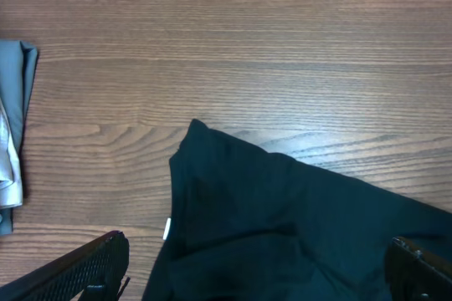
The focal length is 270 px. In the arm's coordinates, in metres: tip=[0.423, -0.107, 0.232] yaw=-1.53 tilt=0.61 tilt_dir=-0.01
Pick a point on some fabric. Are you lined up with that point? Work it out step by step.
Fabric: pixel (285, 228)
Spot straight below the gripper: (250, 209)
Gap right in the picture ≈ 0.042 m
Gap up in the picture ≈ -0.023 m
Picture right, in the arm's axes = (cos(yaw), sin(yaw)) = (cos(-1.53), sin(-1.53)) = (0.041, -0.999)
Picture up, in the arm's axes = (-sin(yaw), cos(yaw)) = (0.999, 0.041)
Move = gap right × picture right + gap up × picture up = 0.042 × (0.041, -0.999) + (-0.023) × (0.999, 0.041) = (-0.021, -0.043) m
Target = tip + move = (0.423, -0.107) + (-0.021, -0.043) = (0.402, -0.150) m
Distance to move = √((-0.021)² + (-0.043)²) = 0.048 m
Lined up (within 0.02 m)? 0.048 ≥ 0.02, so no
